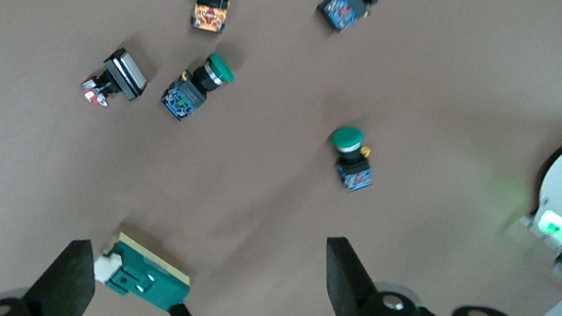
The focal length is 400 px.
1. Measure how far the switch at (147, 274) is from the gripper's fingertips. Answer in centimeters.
37.9
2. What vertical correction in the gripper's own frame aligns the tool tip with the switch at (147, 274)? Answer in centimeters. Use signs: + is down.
19.4
